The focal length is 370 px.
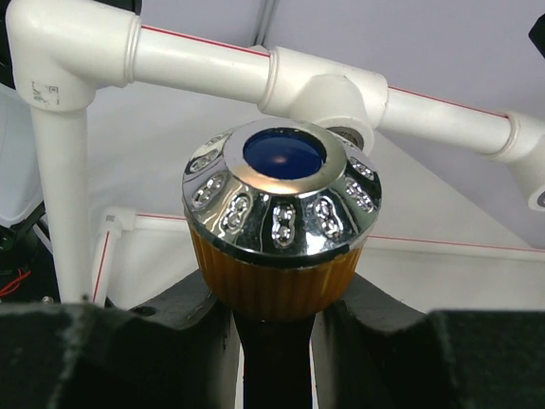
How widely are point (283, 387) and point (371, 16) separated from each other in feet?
2.776

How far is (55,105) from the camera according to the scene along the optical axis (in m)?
0.184

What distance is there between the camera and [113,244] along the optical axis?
49.2 cm

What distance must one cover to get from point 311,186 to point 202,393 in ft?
0.148

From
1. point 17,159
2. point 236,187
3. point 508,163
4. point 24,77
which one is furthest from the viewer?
point 17,159

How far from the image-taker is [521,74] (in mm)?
688

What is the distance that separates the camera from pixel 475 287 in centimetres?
67.8

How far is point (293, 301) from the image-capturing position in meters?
0.080

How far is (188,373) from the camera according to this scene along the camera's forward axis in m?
0.063

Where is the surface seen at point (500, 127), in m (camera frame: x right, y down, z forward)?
(0.129, -0.044, 0.212)

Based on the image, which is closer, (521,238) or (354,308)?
(354,308)

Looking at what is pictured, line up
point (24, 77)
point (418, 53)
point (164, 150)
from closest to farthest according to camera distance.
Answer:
1. point (24, 77)
2. point (164, 150)
3. point (418, 53)

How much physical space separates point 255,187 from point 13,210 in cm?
33.6

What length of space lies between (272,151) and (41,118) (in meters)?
0.159

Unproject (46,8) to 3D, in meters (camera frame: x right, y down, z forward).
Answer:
(-0.095, -0.083, 0.160)

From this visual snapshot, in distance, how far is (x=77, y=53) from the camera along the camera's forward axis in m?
0.166

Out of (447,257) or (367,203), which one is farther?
(447,257)

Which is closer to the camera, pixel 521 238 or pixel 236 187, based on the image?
pixel 236 187

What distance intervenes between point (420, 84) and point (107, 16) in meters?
0.770

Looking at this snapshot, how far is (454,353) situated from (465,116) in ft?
0.663

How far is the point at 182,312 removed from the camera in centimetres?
7.7

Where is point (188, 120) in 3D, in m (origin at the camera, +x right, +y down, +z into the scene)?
(-0.160, -0.160, 0.726)

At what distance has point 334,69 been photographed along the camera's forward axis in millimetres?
182
